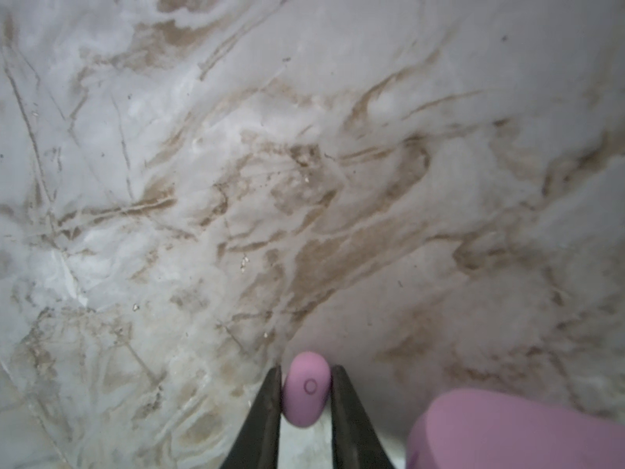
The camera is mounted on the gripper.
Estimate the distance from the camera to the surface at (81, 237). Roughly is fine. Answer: 130 mm.
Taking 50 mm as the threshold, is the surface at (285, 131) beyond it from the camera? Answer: Yes.
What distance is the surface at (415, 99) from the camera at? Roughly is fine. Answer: 81 mm.
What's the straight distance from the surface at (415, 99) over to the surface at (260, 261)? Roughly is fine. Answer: 74 mm.
